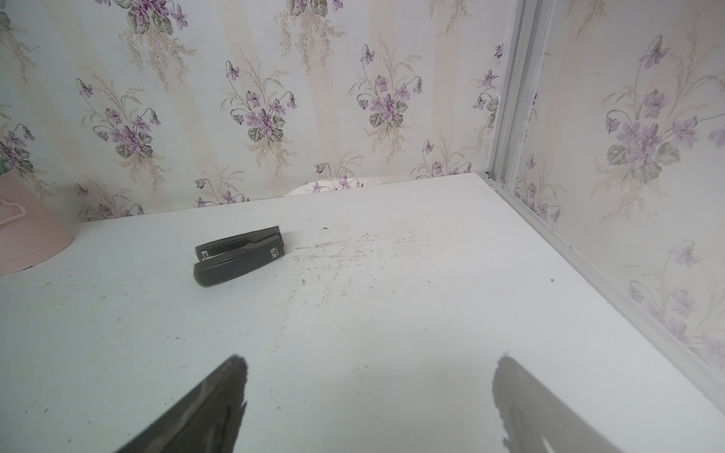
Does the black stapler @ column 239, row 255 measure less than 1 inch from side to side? no
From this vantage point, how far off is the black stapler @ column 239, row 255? 12.1 inches
